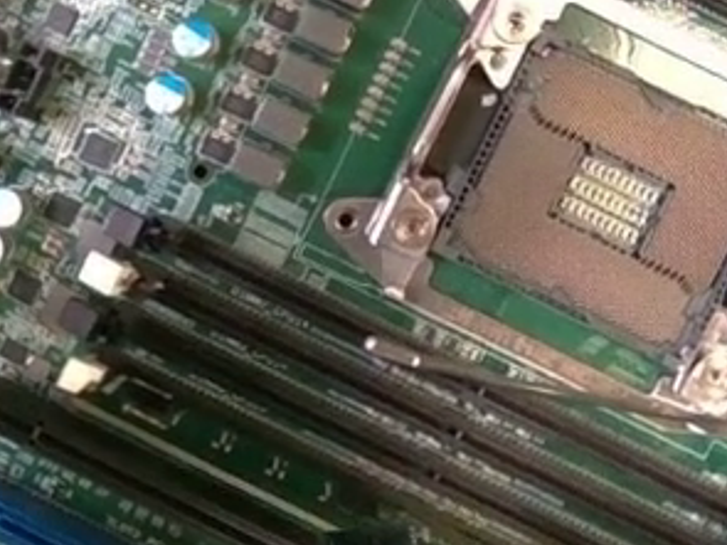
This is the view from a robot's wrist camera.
motherboard (x, y):
237,82
